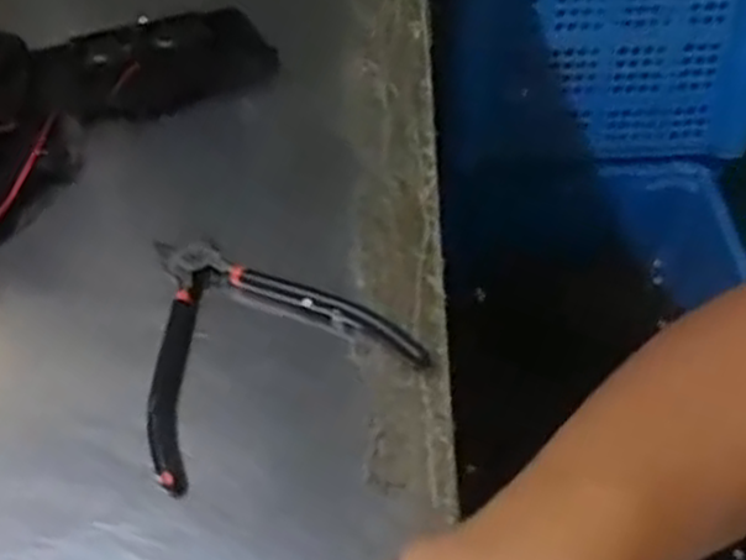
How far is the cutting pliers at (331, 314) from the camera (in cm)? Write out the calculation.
Edge pixels: (154, 366), (431, 366)
True size across the view ~ 13.0 cm
Size in pixels = 431 - 154 = 277 px
Focal length ~ 950 px
Depth = focal length * true size / size in pixels = 950 * 13.0 / 277 = 44.6 cm
